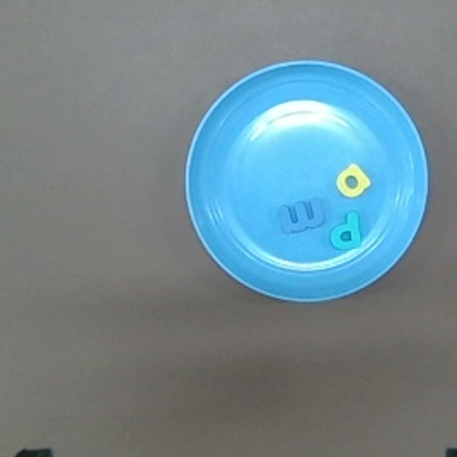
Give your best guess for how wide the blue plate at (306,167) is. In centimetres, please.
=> Looks like 19.6 centimetres.
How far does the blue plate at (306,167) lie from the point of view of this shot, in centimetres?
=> Approximately 55.6 centimetres.
